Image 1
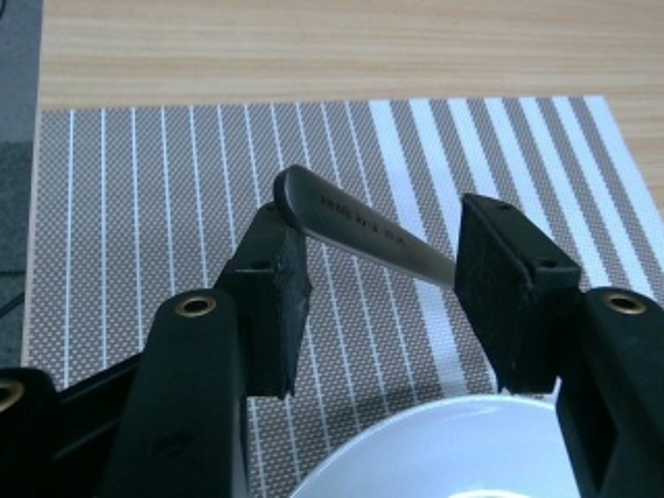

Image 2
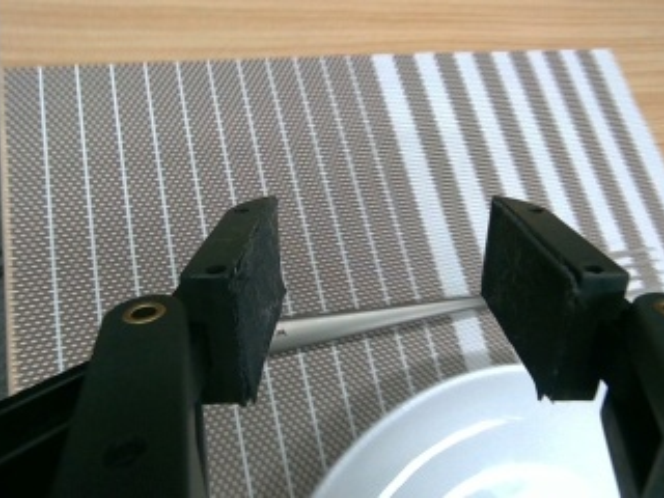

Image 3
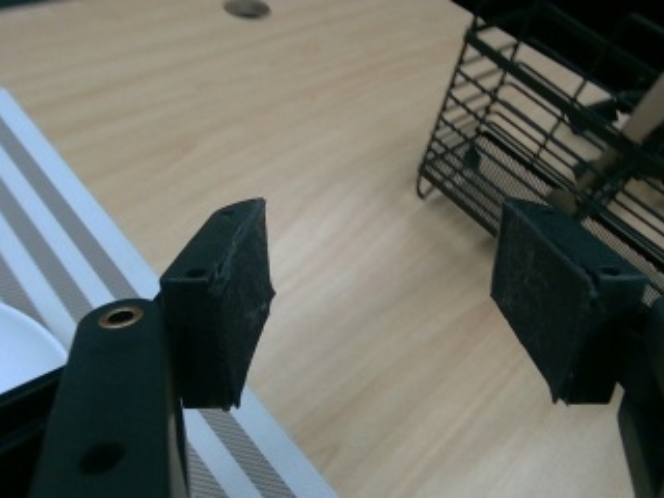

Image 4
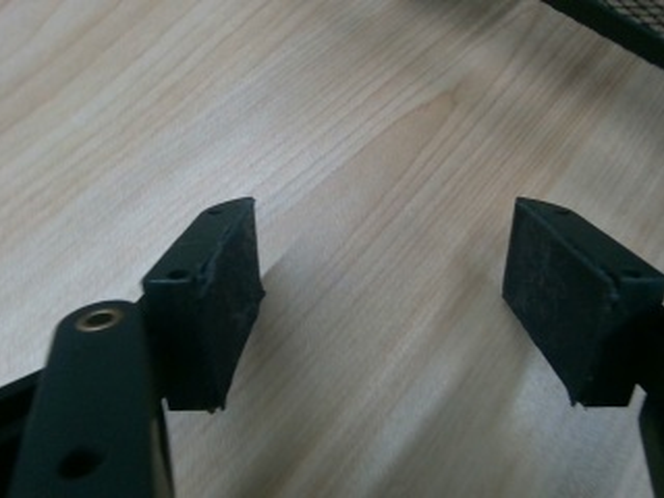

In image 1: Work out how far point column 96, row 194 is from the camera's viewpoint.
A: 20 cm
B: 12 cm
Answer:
A: 20 cm
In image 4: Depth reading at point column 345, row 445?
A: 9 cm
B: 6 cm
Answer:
A: 9 cm
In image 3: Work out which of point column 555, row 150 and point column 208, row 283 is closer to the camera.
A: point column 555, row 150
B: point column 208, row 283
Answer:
B: point column 208, row 283
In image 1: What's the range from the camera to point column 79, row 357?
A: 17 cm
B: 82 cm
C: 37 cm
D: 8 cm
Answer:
A: 17 cm
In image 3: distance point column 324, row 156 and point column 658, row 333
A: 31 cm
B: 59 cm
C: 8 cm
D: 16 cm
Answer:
A: 31 cm
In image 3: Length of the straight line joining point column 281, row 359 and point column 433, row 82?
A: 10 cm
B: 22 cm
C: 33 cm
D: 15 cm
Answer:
C: 33 cm
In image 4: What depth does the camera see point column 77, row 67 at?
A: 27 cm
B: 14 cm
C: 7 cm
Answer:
B: 14 cm
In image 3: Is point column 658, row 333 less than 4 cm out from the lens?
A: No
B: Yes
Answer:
A: No
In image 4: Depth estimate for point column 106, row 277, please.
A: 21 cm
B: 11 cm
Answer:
B: 11 cm
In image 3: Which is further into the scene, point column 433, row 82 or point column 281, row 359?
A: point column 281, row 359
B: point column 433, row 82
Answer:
B: point column 433, row 82
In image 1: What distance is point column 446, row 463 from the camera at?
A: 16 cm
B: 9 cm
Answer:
A: 16 cm
